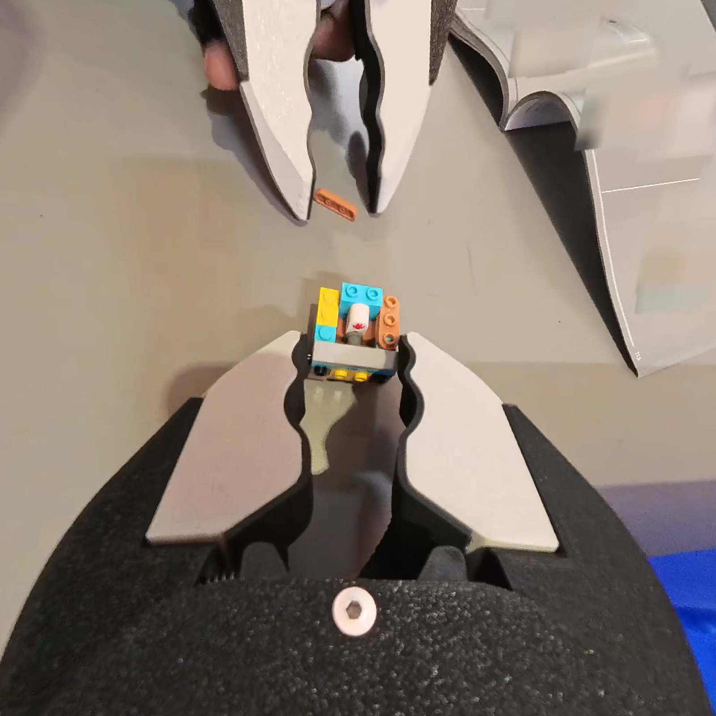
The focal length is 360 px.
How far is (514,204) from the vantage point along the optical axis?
0.21 meters

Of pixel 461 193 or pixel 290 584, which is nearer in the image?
pixel 290 584

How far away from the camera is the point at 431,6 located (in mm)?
143

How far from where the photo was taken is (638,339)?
0.19 m

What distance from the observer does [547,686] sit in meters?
0.04

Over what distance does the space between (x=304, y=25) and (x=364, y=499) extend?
18.1 centimetres

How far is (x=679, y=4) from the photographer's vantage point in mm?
326

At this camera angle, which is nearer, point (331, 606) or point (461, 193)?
point (331, 606)

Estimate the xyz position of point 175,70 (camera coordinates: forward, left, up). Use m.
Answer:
(0.193, 0.098, 0.154)

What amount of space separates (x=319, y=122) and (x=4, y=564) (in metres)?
0.24

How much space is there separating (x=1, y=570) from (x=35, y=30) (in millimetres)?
250

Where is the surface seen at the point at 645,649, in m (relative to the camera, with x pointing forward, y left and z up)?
(0.051, -0.040, -0.041)

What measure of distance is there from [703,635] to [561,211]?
0.22 metres

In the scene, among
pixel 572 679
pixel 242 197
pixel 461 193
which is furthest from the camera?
pixel 461 193

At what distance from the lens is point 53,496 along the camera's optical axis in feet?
0.41

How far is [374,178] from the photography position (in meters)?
0.17

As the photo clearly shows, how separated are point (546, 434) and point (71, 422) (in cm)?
19.9

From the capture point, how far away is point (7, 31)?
0.18 m

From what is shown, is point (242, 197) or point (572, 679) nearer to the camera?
point (572, 679)

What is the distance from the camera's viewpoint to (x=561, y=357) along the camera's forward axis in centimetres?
18.6

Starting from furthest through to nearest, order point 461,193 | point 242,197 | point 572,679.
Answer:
point 461,193, point 242,197, point 572,679

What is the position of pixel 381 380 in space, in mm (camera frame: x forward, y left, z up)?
(150, -10, -9)
